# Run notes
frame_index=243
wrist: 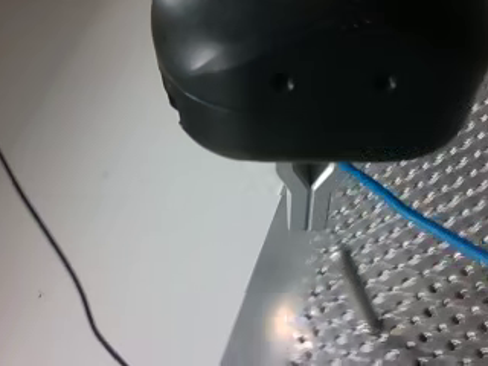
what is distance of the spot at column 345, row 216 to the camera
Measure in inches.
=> 16 inches
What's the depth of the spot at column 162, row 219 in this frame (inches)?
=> 20 inches
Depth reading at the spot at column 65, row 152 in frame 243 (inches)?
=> 23 inches
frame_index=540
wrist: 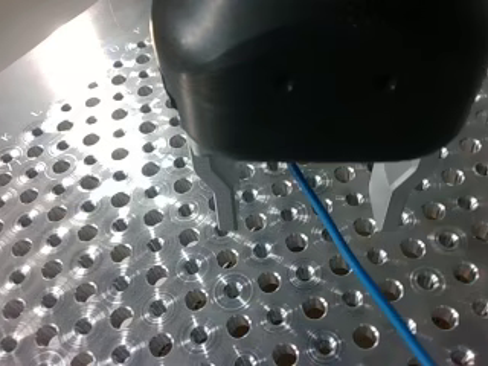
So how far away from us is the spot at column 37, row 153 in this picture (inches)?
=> 9 inches
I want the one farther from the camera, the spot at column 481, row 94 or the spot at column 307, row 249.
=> the spot at column 481, row 94
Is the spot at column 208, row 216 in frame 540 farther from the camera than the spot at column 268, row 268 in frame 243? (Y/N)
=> N
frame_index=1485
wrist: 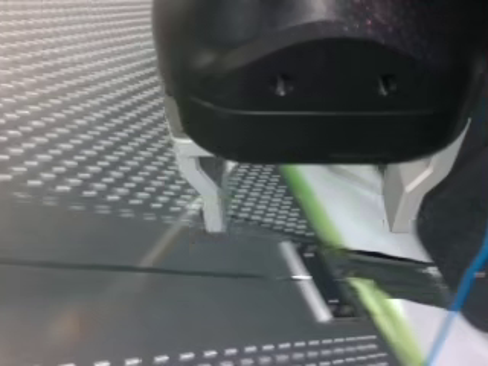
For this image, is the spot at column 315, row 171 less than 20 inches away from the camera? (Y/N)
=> N
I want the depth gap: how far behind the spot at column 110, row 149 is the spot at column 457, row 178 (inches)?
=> 16 inches
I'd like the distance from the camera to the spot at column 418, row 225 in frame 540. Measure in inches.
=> 7 inches
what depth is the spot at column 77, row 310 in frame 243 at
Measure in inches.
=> 19 inches
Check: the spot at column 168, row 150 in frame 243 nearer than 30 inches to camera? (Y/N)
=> Y
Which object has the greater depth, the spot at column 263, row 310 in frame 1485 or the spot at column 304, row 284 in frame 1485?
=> the spot at column 304, row 284 in frame 1485
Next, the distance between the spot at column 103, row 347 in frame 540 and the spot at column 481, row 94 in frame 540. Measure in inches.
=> 8 inches
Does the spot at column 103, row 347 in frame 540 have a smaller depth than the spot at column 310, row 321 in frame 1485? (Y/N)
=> Y
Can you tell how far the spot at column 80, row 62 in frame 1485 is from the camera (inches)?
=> 20 inches
